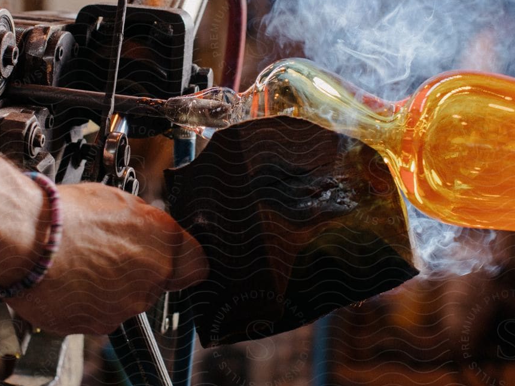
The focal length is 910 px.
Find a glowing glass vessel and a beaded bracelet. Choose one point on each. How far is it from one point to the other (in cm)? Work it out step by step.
Glowing glass vessel: pixel (448, 139), depth ≈ 49.7 cm
Beaded bracelet: pixel (46, 248), depth ≈ 48.0 cm
Gap across the image ≈ 22.5 cm
Depth gap = 49.7 − 48.0 = 1.7 cm
Distance = √(gap across the image² + depth gap²) = √(22.5² + 1.7²) = 22.6 cm
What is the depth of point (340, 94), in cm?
55.9
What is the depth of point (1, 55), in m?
0.54
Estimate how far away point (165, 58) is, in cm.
57.7
